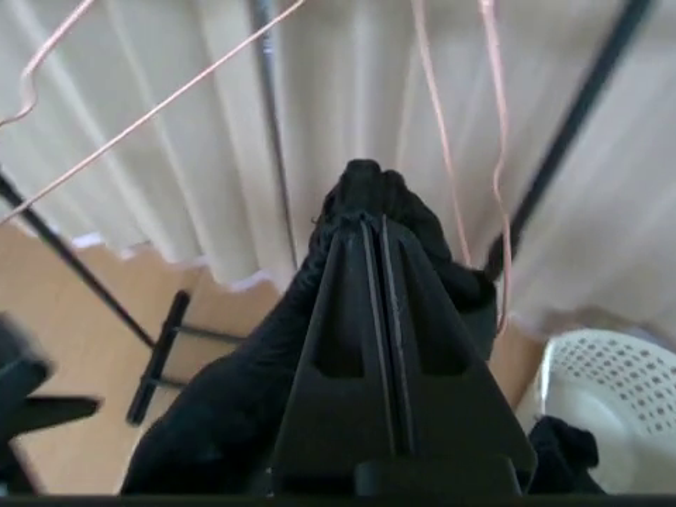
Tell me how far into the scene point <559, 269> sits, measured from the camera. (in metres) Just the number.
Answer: 1.073
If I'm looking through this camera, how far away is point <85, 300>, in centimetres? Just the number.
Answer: 143.9
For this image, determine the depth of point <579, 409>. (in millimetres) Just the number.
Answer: 1223
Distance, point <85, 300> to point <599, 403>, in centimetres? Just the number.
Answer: 153.2
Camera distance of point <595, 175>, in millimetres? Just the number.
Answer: 793
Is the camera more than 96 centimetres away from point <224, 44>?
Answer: no
